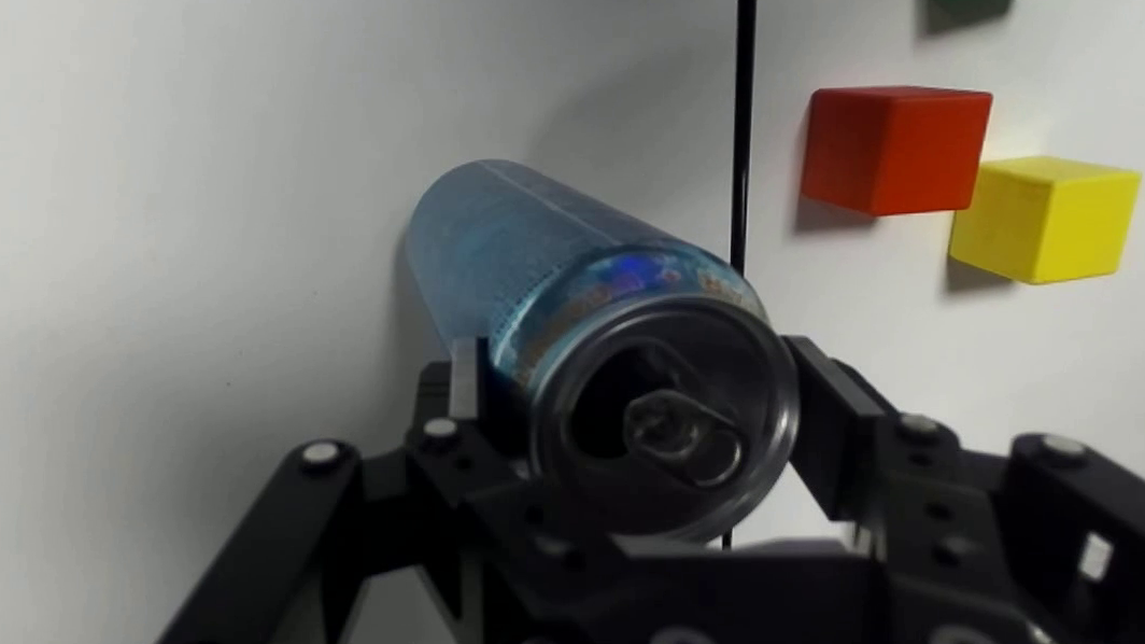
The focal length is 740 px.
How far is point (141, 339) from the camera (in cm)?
30.5
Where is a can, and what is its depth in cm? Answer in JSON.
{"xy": [642, 364], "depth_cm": 14.8}
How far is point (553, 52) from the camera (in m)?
0.306
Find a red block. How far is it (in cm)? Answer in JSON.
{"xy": [895, 135], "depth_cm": 29.7}
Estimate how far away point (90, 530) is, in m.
0.327
